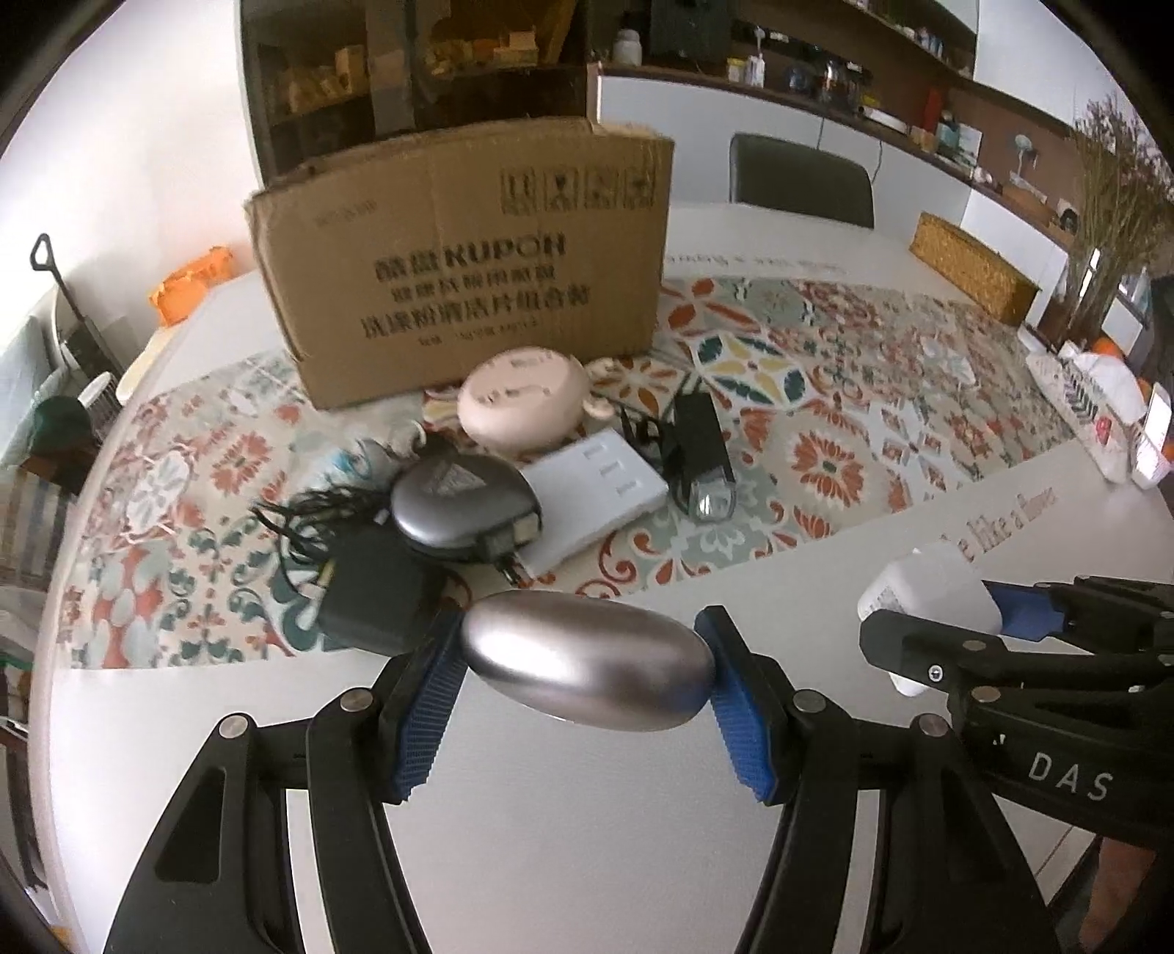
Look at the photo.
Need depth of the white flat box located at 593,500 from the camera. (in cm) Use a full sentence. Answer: In this image, the depth of the white flat box located at 593,500 is roughly 20.4cm.
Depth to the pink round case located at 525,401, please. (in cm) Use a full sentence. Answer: From the viewpoint of this photo, the pink round case located at 525,401 is 21.7cm away.
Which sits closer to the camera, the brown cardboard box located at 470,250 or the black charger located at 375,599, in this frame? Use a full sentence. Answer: Of the brown cardboard box located at 470,250 and the black charger located at 375,599, the one in front from the camera's view is the black charger.
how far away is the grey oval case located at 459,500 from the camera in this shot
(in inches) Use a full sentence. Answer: The grey oval case located at 459,500 sits 6.4in from the camera.
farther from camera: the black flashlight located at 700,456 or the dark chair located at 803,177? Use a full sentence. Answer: Of the black flashlight located at 700,456 and the dark chair located at 803,177, the more remote from the camera is the dark chair.
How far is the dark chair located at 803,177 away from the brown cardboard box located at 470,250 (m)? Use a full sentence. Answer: The dark chair located at 803,177 and the brown cardboard box located at 470,250 are 0.771m apart.
